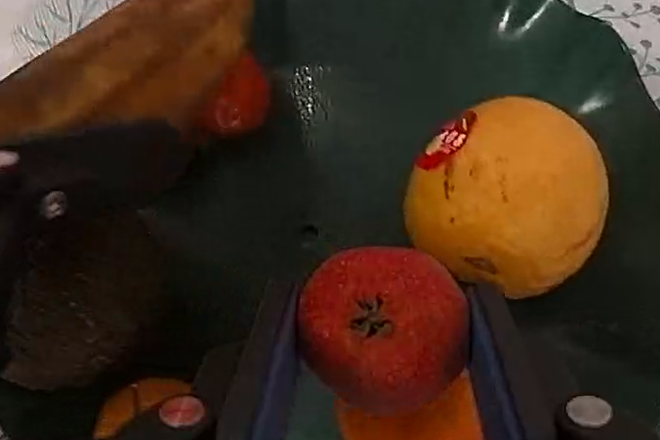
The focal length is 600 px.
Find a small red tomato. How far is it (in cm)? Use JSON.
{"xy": [382, 314], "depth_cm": 10.3}
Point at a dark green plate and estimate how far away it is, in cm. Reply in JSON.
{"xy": [382, 31], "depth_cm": 21.6}
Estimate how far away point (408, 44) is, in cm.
21.3
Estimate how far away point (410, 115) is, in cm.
20.2
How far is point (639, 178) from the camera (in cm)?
16.4
